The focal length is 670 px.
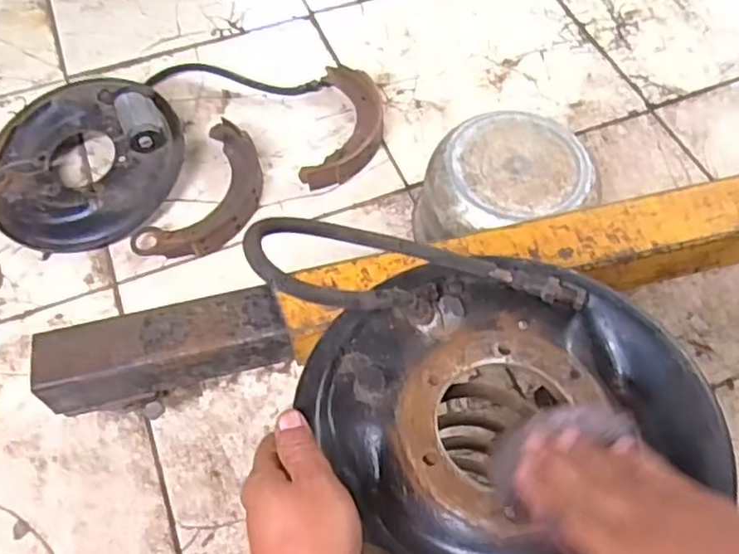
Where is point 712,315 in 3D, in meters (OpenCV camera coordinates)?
(0.422, 0.048, 0.814)

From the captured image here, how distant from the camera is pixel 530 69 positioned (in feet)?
3.369

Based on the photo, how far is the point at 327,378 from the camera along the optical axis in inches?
17.64

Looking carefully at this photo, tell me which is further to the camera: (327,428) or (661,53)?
(661,53)

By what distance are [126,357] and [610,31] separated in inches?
35.05

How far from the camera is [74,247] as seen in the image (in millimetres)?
863

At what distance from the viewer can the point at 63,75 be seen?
3.371 ft

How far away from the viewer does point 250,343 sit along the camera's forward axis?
62.7cm

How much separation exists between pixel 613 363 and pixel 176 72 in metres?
0.807

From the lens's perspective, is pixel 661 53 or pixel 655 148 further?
pixel 661 53

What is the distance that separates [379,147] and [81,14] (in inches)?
21.95

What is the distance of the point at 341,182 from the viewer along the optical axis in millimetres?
908

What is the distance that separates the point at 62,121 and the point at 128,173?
13.2 cm

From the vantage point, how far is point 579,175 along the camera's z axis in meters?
0.765

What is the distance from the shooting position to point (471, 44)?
1059 millimetres

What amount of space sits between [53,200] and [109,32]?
0.352m

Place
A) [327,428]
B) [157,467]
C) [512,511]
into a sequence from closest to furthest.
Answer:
1. [512,511]
2. [327,428]
3. [157,467]

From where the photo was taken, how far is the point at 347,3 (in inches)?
43.67

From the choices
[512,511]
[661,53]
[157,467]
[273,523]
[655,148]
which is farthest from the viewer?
[661,53]

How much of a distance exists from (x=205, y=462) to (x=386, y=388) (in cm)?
36.2

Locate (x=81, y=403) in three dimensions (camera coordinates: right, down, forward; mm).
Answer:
(-274, 120, 640)

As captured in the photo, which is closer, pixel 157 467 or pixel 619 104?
pixel 157 467

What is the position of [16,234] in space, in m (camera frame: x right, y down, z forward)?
(-0.459, -0.056, 0.877)
